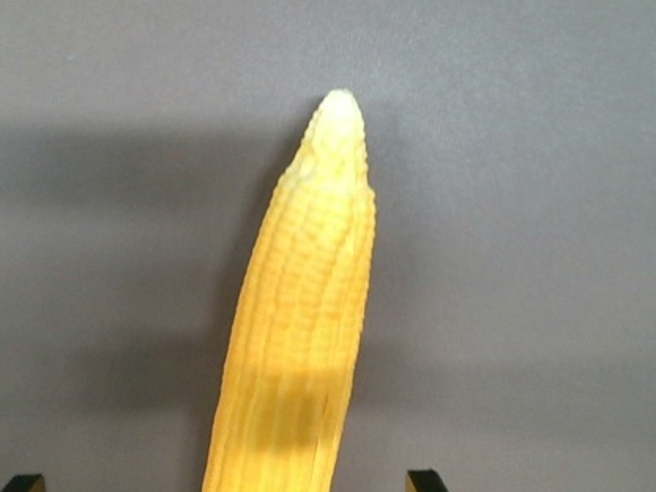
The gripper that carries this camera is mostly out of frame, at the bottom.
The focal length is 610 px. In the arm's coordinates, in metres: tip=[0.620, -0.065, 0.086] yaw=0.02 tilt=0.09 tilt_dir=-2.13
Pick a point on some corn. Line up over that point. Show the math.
Corn: at (298, 322)
Where the gripper would land: (243, 399)
Error right in the picture ≈ 0.020 m
Error up in the picture ≈ 0.029 m
Picture right, in the arm's axes = (cos(yaw), sin(yaw)) = (cos(0.02), sin(0.02)) = (1.000, 0.020)
Picture up, in the arm's axes = (-sin(yaw), cos(yaw)) = (-0.020, 1.000)
Move = error right × picture right + error up × picture up = 0.020 × (1.000, 0.020) + 0.029 × (-0.020, 1.000) = (0.019, 0.029) m
Target = tip + move = (0.620, -0.065) + (0.019, 0.029) = (0.639, -0.036) m
Length of the move = √(0.019² + 0.029²) = 0.035 m
Lined up before the move (within 0.02 m)? 0.035 ≥ 0.02, so no
